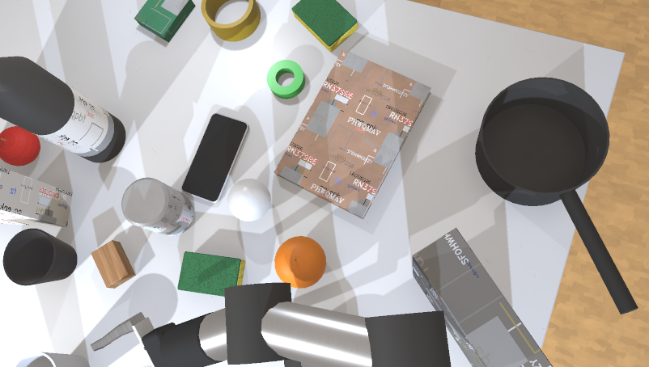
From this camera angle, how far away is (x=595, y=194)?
4.777 ft

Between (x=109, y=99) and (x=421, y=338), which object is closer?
(x=421, y=338)

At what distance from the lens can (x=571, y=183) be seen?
0.851 meters

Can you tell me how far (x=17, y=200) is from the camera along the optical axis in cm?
84.1

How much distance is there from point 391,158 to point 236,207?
0.817 ft

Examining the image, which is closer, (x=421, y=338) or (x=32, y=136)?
(x=421, y=338)

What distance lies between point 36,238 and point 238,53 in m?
0.448

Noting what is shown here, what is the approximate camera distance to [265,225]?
0.911m

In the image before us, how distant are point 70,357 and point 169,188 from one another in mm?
299

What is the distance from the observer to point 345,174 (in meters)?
0.889

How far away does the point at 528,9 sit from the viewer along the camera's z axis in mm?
1597

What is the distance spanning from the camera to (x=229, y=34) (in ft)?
3.181

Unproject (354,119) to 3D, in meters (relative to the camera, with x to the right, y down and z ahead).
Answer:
(0.047, -0.103, 0.908)

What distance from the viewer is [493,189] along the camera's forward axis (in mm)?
862

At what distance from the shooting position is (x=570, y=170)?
2.807 ft

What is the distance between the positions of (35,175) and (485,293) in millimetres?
802

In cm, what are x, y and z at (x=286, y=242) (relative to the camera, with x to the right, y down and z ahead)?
(-5.6, 8.8, 83.9)

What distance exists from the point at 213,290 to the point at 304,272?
153mm

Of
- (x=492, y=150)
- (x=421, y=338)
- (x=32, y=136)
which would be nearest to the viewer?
(x=421, y=338)

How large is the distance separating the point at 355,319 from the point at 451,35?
573mm

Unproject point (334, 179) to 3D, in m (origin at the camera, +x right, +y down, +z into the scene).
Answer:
(0.016, -0.007, 0.890)

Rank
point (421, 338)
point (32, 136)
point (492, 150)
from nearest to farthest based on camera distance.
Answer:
1. point (421, 338)
2. point (492, 150)
3. point (32, 136)
